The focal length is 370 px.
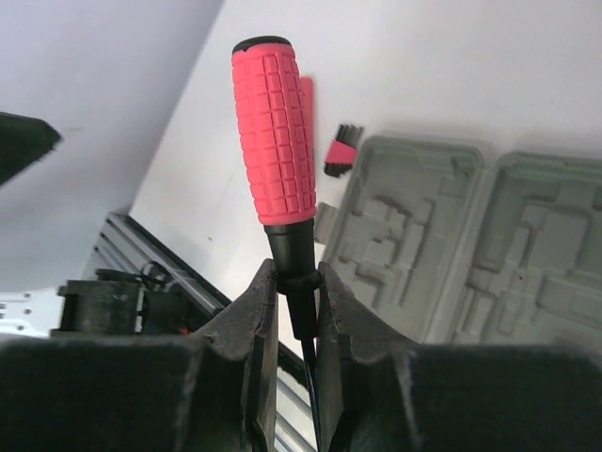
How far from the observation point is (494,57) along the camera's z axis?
342 millimetres

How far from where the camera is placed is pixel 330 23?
47.8 centimetres

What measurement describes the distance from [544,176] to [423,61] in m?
0.18

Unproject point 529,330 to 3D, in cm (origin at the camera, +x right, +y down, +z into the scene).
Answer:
(16.7, 7.8, 27.1)

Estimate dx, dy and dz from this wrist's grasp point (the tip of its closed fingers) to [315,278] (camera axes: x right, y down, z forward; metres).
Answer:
(0.006, 0.001, -0.025)

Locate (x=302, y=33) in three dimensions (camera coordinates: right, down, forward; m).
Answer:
(-0.002, -0.266, 0.505)

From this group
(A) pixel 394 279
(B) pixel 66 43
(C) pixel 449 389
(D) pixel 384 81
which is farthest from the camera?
(B) pixel 66 43

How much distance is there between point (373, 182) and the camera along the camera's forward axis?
14.95 inches

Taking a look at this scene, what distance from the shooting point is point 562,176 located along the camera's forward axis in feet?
0.91

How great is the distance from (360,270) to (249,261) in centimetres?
16.1

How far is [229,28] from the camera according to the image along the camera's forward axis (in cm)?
61.4

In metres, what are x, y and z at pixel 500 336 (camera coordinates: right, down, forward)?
(0.151, 0.085, 0.280)

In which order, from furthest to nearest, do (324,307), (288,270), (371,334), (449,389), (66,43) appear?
1. (66,43)
2. (288,270)
3. (324,307)
4. (371,334)
5. (449,389)

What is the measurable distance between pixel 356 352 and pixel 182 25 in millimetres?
749

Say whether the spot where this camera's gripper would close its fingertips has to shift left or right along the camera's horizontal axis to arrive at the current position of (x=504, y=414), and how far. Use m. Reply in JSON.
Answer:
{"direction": "right", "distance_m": 0.019}

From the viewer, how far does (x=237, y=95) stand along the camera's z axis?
0.358 feet

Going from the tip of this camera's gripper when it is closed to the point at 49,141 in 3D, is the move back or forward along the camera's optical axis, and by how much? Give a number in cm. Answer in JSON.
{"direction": "forward", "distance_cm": 3.6}

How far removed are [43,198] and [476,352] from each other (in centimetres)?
74.3

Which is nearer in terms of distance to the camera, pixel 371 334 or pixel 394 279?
pixel 371 334

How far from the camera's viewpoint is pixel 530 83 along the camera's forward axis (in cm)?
31.8

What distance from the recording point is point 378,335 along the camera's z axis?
0.08 m

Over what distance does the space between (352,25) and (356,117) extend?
5.13 inches

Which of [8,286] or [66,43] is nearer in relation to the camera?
[66,43]

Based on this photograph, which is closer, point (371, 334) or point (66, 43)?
point (371, 334)

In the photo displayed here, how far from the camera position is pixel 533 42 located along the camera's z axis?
32.4cm

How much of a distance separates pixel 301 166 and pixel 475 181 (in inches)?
9.58

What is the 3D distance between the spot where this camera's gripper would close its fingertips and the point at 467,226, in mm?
205
